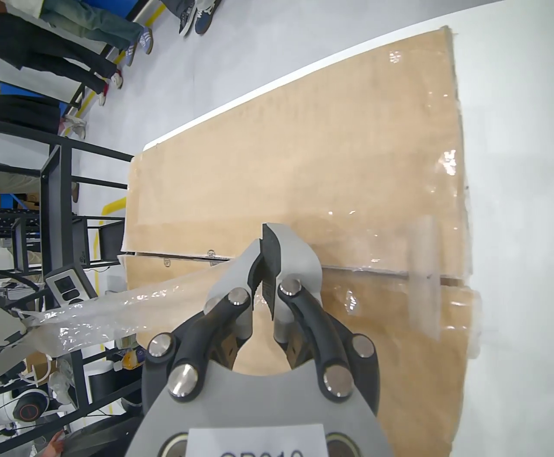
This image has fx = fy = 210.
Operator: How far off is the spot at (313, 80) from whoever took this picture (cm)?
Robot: Seen from the camera, the spot at (313, 80) lies at a depth of 13.6 centimetres.
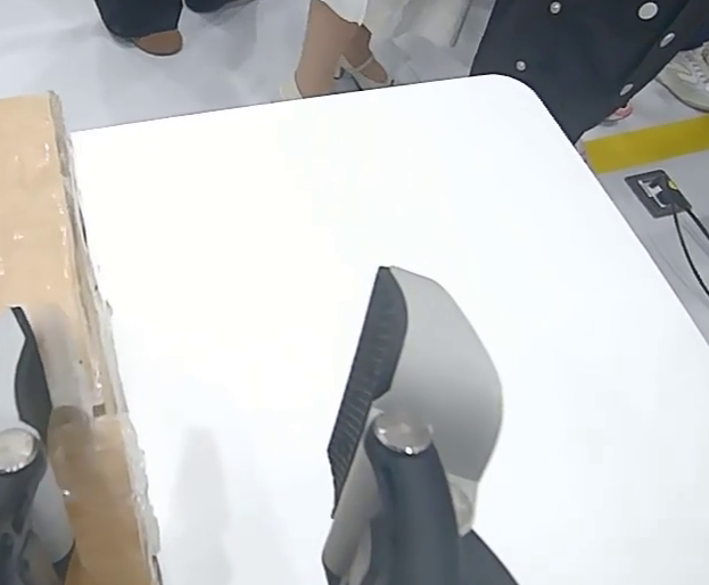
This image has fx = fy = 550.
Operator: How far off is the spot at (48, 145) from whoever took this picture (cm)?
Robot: Seen from the camera, the spot at (48, 145) lies at a depth of 15.9 centimetres.
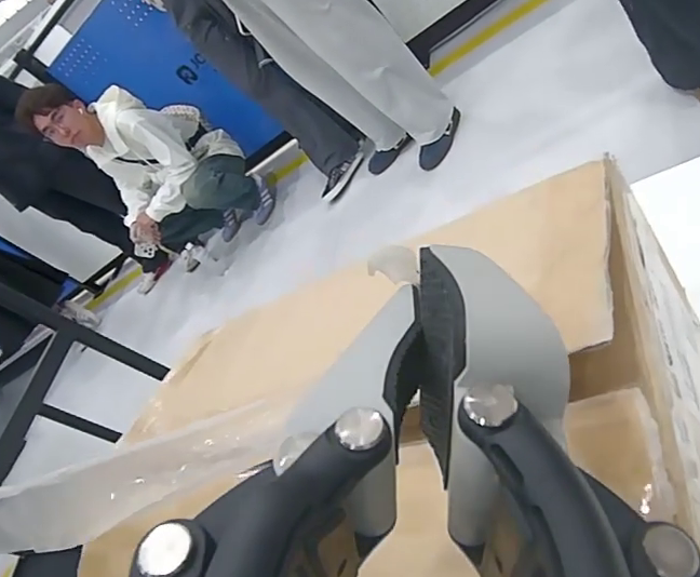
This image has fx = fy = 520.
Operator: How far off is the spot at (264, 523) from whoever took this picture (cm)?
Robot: Seen from the camera, the spot at (264, 523) lies at a depth of 7.3 centimetres.
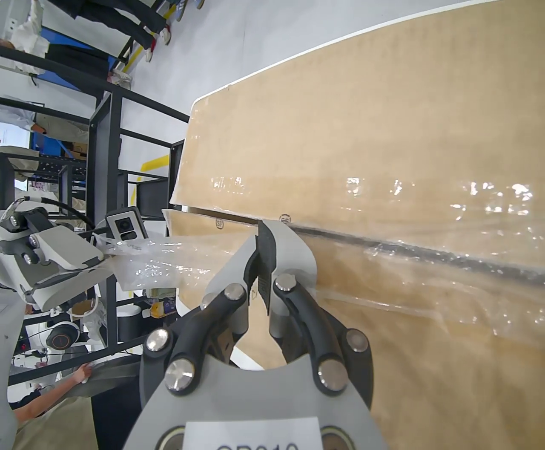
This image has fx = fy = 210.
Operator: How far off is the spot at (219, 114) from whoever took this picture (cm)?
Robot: Seen from the camera, the spot at (219, 114) lies at a depth of 20.2 centimetres.
